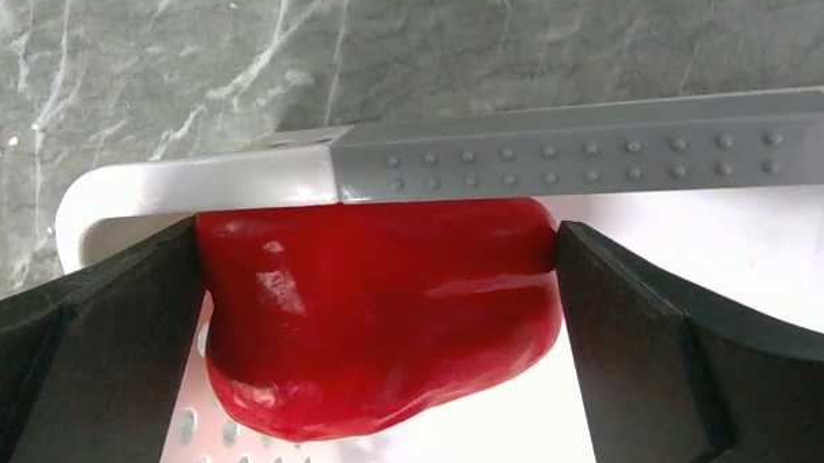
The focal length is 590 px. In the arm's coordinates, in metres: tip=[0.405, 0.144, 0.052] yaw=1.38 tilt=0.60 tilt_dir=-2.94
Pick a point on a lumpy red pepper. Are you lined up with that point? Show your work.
Lumpy red pepper: pixel (387, 308)
Spot straight below the gripper: (385, 233)
Error right in the picture ≈ 0.006 m
Error up in the picture ≈ -0.010 m
Picture right, in the arm's axes = (cos(yaw), sin(yaw)) = (cos(1.38), sin(1.38)) = (0.190, 0.982)
Picture up, in the arm's axes = (-sin(yaw), cos(yaw)) = (-0.982, 0.190)
Move = error right × picture right + error up × picture up = 0.006 × (0.190, 0.982) + (-0.010) × (-0.982, 0.190) = (0.011, 0.004) m
New position = tip + move = (0.405, 0.144) + (0.011, 0.004) = (0.416, 0.148) m
Length of the move = √(0.011² + 0.004²) = 0.012 m
Lined up (within 0.02 m)? 0.012 < 0.02, so yes
